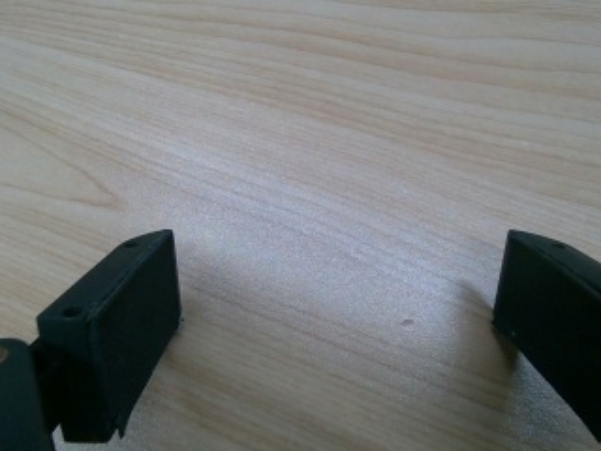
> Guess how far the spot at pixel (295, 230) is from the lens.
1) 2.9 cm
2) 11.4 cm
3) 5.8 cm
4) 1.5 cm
2
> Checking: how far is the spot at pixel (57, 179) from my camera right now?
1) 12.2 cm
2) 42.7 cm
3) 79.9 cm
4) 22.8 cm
1
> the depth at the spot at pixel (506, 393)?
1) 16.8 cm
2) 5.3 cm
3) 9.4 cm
3
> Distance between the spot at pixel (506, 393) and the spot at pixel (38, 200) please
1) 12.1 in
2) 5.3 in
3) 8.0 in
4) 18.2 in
2
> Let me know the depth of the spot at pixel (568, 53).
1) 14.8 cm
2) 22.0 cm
1
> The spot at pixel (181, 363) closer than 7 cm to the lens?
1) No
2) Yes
1
